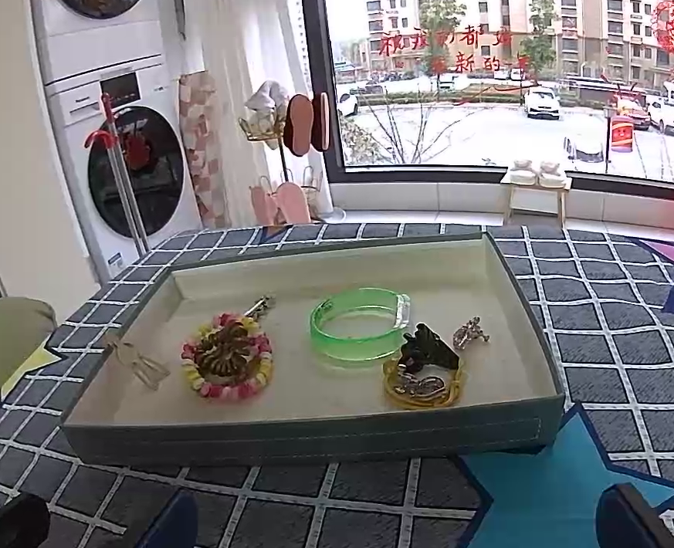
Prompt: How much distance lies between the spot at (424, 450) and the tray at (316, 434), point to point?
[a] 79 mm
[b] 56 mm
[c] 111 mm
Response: b

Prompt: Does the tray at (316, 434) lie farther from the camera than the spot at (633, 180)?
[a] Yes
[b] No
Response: b

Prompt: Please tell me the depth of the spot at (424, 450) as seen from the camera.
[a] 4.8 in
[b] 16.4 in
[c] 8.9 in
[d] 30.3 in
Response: c

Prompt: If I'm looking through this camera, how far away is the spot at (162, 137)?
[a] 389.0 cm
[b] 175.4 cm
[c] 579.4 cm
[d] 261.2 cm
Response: b

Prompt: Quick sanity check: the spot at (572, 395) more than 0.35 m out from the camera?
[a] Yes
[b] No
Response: b

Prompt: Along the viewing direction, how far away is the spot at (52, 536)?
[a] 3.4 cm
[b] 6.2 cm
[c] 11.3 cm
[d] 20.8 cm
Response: d

